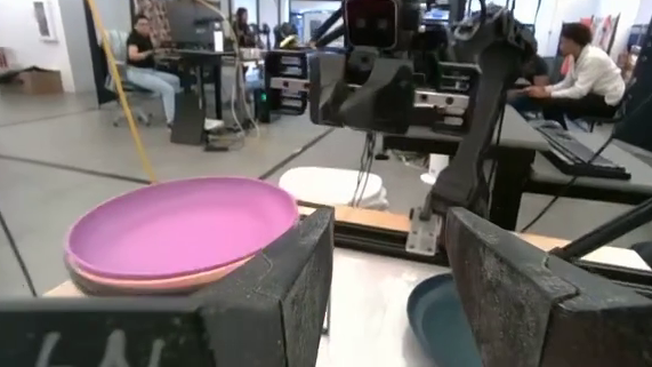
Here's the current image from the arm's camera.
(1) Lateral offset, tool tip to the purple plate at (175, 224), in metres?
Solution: 0.192m to the left
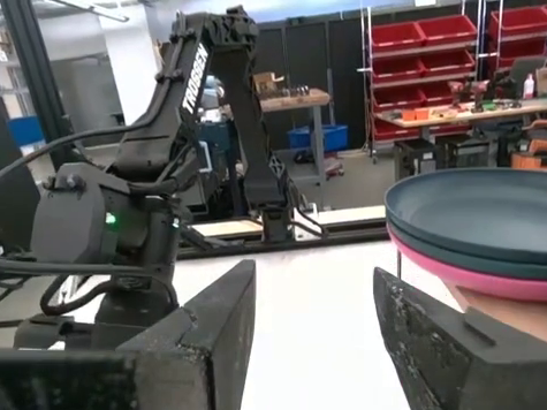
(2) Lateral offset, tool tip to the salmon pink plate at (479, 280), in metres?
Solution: 0.124m to the right
